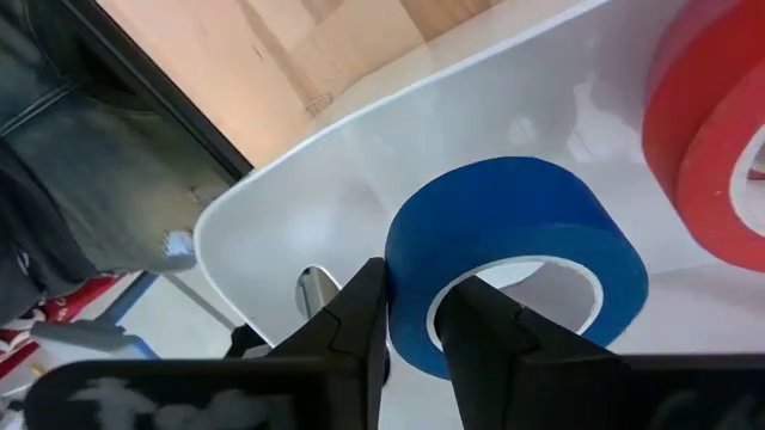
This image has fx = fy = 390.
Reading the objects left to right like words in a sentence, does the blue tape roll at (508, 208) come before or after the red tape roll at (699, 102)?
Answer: before
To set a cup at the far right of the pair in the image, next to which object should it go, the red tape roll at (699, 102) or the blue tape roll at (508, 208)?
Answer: the red tape roll
